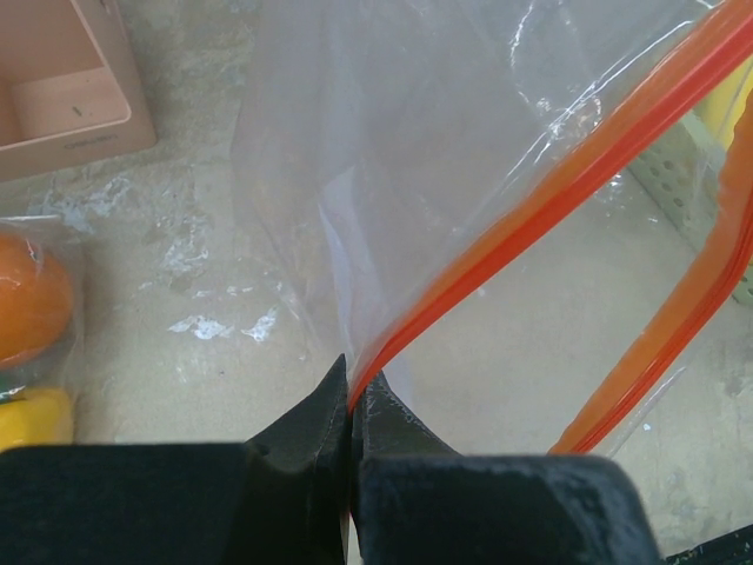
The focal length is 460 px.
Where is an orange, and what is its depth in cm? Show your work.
Pixel: (35, 283)
Edges: (37, 245), (37, 354)
Size in the image = 354 − 245 = 109 px
Actual size ≈ 5.9 cm
Depth = focal length × actual size / size in the image = 460 × 5.9 / 109 = 24.9 cm
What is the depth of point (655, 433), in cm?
34.4
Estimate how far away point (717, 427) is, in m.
0.350
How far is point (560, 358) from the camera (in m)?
0.338
